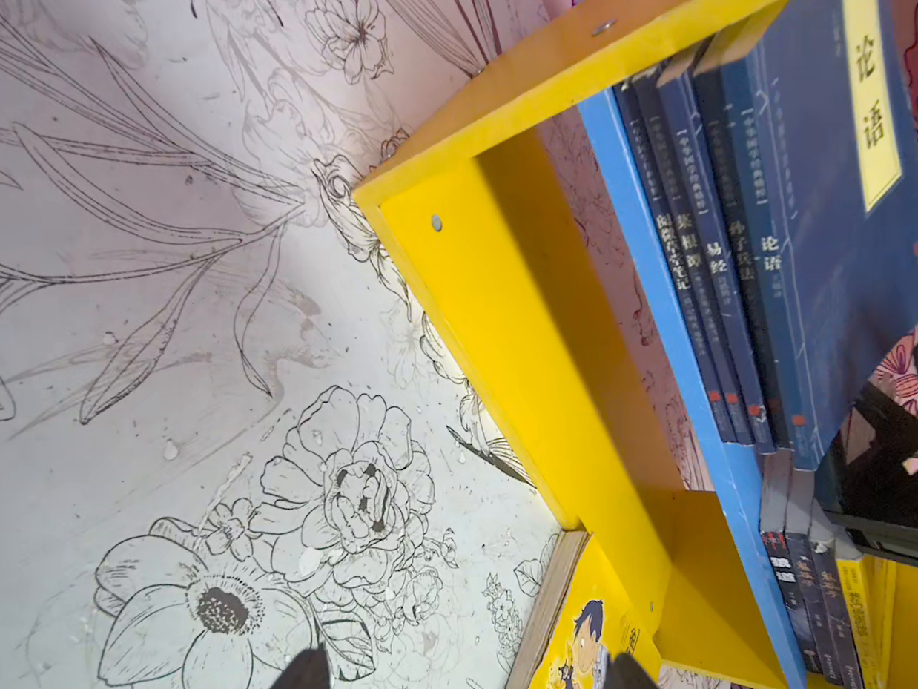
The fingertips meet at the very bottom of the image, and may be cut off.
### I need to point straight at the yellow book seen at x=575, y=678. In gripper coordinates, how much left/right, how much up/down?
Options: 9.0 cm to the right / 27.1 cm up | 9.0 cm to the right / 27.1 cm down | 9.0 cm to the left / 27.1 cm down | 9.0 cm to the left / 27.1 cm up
9.0 cm to the right / 27.1 cm down

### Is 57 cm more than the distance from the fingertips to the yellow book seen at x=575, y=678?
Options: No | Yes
Yes

